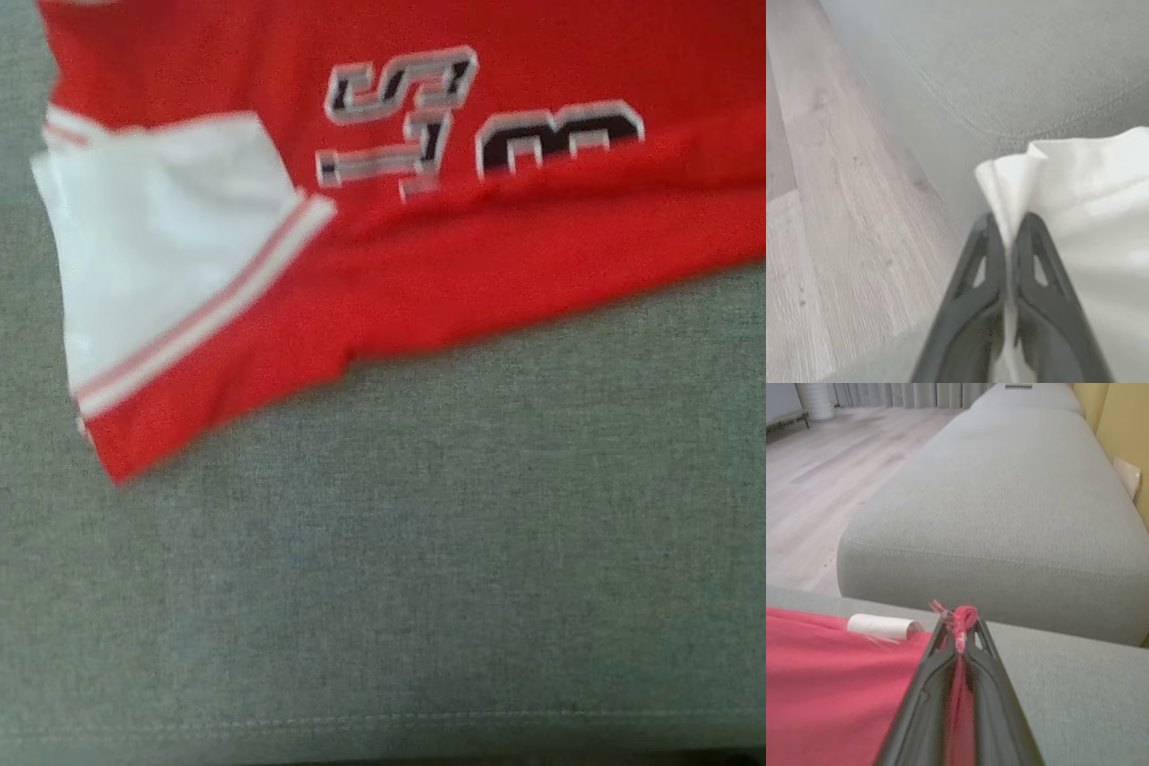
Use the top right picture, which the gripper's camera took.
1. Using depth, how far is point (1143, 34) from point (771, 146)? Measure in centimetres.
102.3 centimetres
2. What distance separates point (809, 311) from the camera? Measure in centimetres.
80.9 centimetres
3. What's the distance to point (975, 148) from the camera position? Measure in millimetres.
479 millimetres
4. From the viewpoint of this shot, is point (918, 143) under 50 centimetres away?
No
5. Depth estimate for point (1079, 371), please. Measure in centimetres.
6.5 centimetres
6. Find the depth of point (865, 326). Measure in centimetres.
75.4 centimetres
